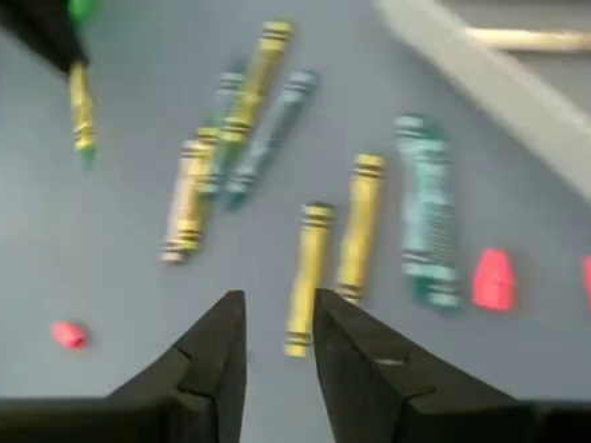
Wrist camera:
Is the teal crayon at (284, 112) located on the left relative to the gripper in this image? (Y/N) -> N
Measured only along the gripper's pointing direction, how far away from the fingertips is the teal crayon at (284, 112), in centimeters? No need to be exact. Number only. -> 16
